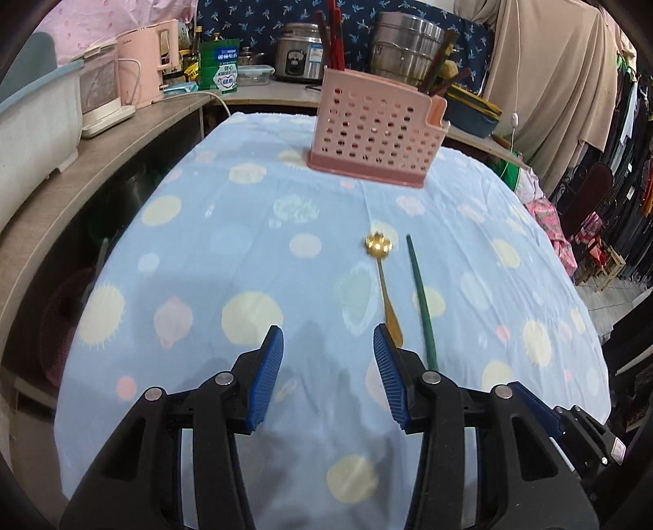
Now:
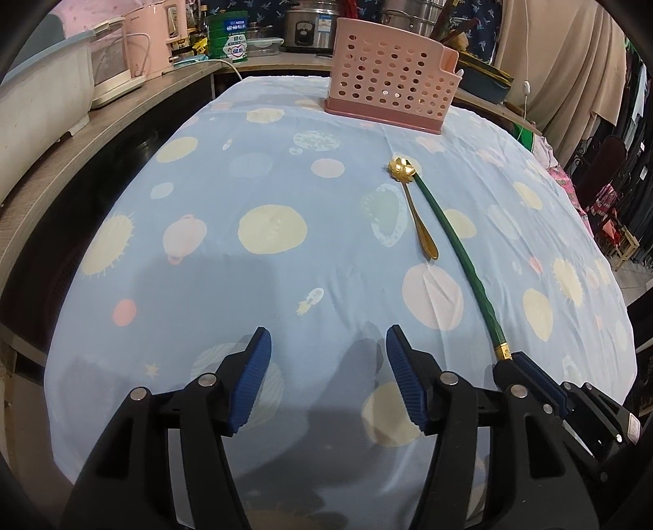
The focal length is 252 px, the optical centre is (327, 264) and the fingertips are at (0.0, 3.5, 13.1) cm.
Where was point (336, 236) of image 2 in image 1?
[309, 326]
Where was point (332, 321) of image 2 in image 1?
[303, 408]
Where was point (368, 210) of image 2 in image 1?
[340, 296]
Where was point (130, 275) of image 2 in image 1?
[127, 352]
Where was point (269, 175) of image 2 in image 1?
[249, 254]
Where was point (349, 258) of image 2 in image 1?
[320, 348]
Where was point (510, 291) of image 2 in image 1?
[471, 367]
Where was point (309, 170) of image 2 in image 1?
[287, 248]
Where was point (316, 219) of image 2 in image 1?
[291, 307]
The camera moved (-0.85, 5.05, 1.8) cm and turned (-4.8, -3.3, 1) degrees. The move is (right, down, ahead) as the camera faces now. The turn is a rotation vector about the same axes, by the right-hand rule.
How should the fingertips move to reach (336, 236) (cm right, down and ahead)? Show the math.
Same point in image 1: (309, 326)
Lens distortion: small
With the camera's turn undone = (309, 326) rotated by (4.8, 3.3, -1) degrees = (325, 304)
Shift in y = 304 - 236 = 68 px
Pixels from centre = 304 - 264 = 40 px
Depth = (focal length × move down - pixels from centre × move ahead) / shift = (252 × 5.05 - 40 × 1.8) / 68 = (1272.6 - 72) / 68 = 1200.6 / 68 = 17.7 cm
Right of the camera = (x - centre x) × depth / focal length = (336 - 327) × 17.7 / 252 = 0.6 cm
Down from the camera = (y - centre y) × depth / focal length = (236 - 264) × 17.7 / 252 = -2.0 cm
Offset = (right, down, depth) - fingertips = (0.6, -2.0, 17.7) - (0.0, 3.5, 13.1) = (0.6, -5.5, 4.6) cm
Between the fingers? no
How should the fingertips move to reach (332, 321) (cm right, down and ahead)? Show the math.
Same point in image 1: (303, 408)
Lens distortion: too large to triangulate
Estimated depth ≈ 13.5 cm
Right of the camera = (x - centre x) × depth / focal length = (332 - 327) × 13.5 / 252 = 0.3 cm
Down from the camera = (y - centre y) × depth / focal length = (321 - 264) × 13.5 / 252 = 3.1 cm
Offset = (right, down, depth) - fingertips = (0.3, 3.1, 13.5) - (0.0, 3.5, 13.1) = (0.3, -0.4, 0.4) cm
Between the fingers? maybe
